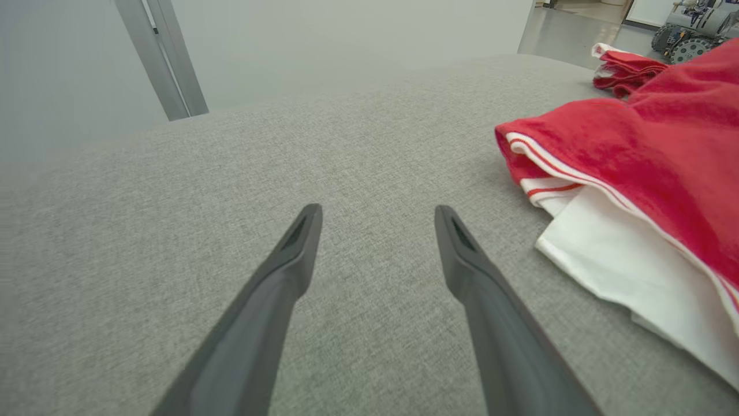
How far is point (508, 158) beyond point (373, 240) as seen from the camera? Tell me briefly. 1.3 inches behind.
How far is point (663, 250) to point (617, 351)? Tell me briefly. They're about 2.3 inches apart.
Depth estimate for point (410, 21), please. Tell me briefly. It's 26.6 inches away.
